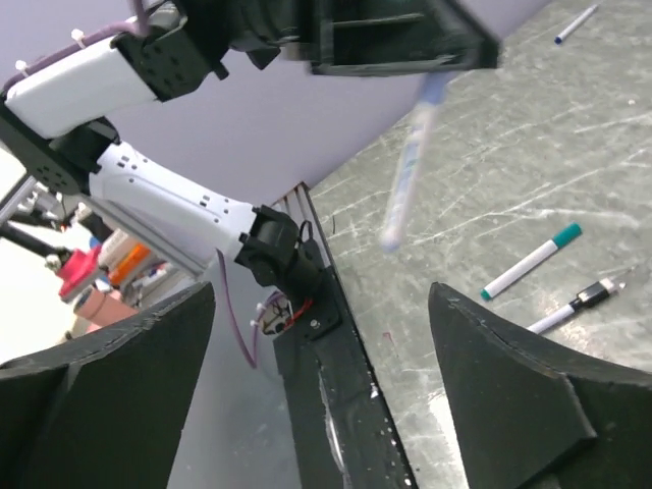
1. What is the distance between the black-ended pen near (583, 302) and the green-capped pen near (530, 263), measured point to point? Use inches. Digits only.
2.7
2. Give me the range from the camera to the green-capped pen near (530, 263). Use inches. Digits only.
16.6
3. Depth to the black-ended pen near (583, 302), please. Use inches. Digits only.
14.3
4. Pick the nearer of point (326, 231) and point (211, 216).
point (211, 216)
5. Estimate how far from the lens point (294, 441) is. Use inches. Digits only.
18.3
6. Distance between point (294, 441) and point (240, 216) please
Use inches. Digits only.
11.1
